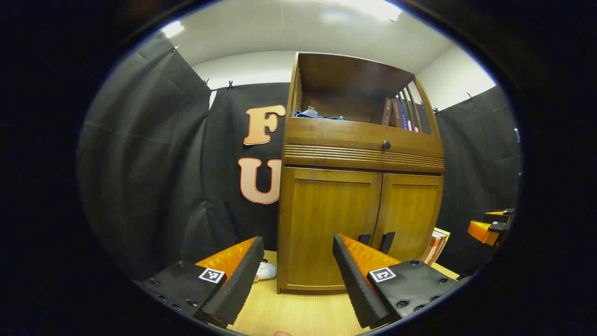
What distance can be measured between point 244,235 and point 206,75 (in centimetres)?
151.3

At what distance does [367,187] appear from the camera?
1.148ft

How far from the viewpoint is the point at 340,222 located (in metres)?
0.358

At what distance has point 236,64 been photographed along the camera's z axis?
2.953ft

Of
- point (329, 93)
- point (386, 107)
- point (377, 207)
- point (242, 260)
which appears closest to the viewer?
point (242, 260)

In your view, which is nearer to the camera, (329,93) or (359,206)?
(359,206)

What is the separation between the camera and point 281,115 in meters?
0.881

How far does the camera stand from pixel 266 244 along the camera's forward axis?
854mm

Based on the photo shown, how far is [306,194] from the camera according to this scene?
370mm

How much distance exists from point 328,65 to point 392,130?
43.4 centimetres

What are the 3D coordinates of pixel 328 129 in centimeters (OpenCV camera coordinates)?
(8.0, -12.1, 36.9)

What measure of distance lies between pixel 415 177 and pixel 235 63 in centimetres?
150.3

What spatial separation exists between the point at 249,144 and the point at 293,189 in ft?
2.044

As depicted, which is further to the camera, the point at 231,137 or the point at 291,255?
the point at 231,137

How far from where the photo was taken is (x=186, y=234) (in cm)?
63.8

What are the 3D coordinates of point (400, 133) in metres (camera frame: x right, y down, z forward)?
(0.292, -0.118, 0.340)

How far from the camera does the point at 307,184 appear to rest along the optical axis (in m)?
0.370
